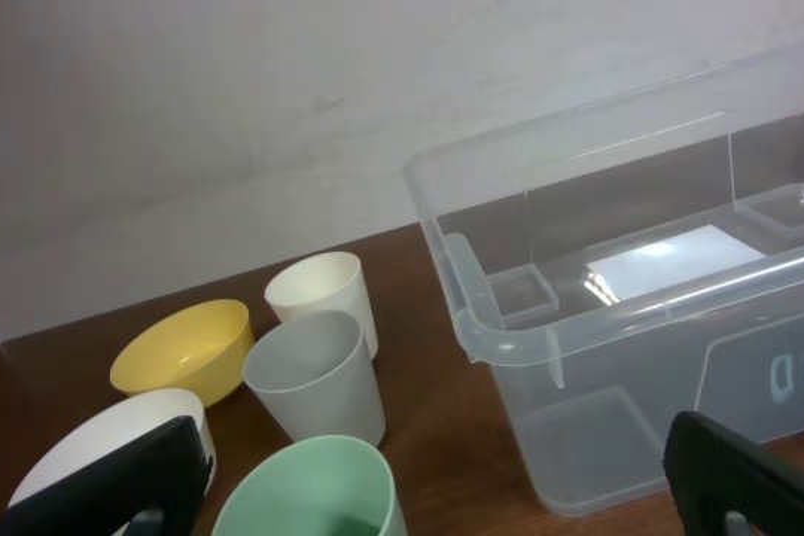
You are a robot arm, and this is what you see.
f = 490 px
(1) Would you say the white bowl @ <139, 414> is left or right of the gripper?
Solution: Left
(2) does the gripper need to shift right to line up with the teal cup
Solution: Nope
(3) Forward gap along the approach axis between gripper tips and the teal cup?
Solution: Around 9.1 cm
(4) how far is the white bowl @ <139, 414> in front of gripper along the direction its pointing
Solution: Around 20.1 cm
(5) Vertical misalignment, gripper frame, to the teal cup: how much and which way?
Solution: 12.7 cm down
